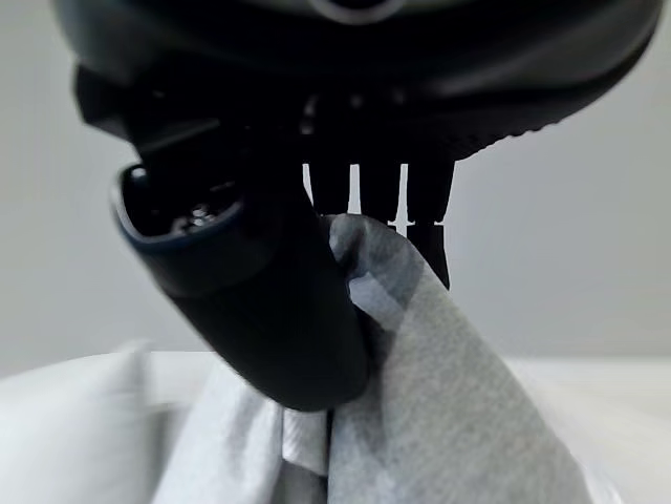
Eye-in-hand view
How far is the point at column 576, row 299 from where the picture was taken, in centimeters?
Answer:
50.7 cm
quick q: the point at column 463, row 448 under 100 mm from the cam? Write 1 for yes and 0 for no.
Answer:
1
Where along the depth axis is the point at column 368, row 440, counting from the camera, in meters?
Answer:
0.070 m
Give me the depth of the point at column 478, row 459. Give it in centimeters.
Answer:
6.5 cm
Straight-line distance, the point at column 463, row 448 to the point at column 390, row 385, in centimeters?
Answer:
1.9 cm
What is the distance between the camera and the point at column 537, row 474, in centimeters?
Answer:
6.6 cm
